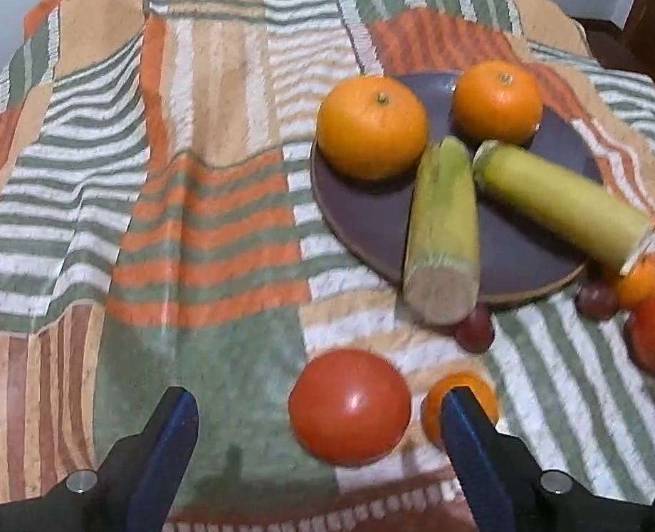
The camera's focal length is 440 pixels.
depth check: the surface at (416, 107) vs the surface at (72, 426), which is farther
The surface at (416, 107).
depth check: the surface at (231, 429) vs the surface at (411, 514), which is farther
The surface at (231, 429).
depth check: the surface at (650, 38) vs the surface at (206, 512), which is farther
The surface at (650, 38).
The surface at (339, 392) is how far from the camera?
16.2 centimeters.
